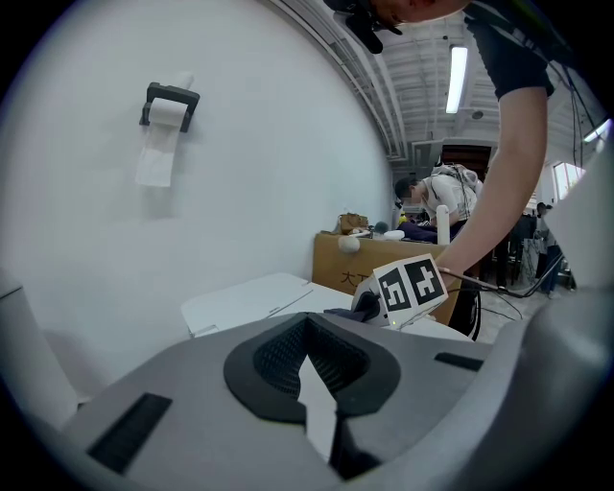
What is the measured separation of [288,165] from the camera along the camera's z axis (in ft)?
2.295

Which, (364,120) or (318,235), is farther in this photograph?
(364,120)

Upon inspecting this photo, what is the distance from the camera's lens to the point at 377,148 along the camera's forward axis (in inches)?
84.09

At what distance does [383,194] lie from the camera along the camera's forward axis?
7.953 feet

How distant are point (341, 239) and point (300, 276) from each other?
1.134 ft

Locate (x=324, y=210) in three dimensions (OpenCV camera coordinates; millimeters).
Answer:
(123, -232, 1000)

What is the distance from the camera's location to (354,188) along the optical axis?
1.385m

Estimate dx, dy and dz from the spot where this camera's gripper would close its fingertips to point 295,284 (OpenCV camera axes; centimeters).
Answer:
(-5.1, 9.0, 38.5)

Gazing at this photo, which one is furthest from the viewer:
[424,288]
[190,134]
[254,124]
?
[254,124]

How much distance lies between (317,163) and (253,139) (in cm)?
46.9

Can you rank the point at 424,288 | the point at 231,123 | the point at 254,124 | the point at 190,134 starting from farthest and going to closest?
the point at 254,124, the point at 231,123, the point at 190,134, the point at 424,288

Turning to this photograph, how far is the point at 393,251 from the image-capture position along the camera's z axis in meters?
0.623

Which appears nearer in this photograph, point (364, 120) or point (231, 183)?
point (231, 183)

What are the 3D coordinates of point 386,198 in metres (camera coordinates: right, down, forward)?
(1.589, -0.898, 2.649)

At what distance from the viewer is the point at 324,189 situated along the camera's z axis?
3.209 ft

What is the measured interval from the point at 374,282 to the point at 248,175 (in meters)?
0.587

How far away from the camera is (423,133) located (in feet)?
7.089

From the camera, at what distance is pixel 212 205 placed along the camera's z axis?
452mm

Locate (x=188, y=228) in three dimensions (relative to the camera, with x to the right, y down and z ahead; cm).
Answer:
(-39.0, -4.8, 39.7)

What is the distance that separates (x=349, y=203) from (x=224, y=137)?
1134mm

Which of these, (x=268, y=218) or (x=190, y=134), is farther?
(x=268, y=218)

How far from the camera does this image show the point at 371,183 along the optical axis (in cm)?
184.5

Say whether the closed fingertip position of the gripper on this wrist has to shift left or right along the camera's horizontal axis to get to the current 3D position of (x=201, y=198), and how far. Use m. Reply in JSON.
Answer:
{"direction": "left", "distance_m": 0.367}

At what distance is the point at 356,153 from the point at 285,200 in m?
1.205

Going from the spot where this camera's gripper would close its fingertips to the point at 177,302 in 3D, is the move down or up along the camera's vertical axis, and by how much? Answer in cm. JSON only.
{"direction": "down", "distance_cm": 14.9}

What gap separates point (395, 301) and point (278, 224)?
2.017 feet

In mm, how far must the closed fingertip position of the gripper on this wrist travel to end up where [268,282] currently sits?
413
